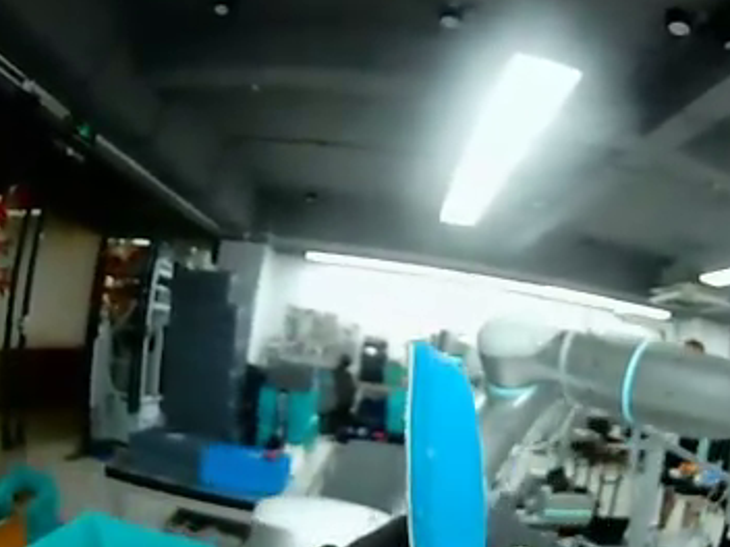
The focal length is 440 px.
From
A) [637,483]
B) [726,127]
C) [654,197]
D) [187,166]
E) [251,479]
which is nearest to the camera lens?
[251,479]

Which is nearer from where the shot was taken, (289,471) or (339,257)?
(289,471)

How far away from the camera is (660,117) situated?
6.463 feet

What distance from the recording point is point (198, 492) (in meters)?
1.332

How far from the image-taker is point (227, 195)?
4561mm

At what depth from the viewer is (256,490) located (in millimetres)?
1400

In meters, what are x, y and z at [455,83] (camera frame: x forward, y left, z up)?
(2.597, -0.514, 1.235)

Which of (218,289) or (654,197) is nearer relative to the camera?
(218,289)

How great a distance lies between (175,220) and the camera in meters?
4.803

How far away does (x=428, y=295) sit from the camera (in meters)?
5.054

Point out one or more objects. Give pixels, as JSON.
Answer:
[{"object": "insole", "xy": [438, 467]}]

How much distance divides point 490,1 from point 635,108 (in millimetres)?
1153

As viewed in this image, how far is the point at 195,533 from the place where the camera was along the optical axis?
1.567m

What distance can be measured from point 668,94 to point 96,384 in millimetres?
5366

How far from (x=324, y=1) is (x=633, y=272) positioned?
4.528m

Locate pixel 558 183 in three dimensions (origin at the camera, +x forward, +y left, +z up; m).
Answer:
(3.385, -1.576, 0.808)

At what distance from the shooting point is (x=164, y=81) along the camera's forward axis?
2.804m

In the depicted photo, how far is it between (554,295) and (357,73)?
11.646 feet
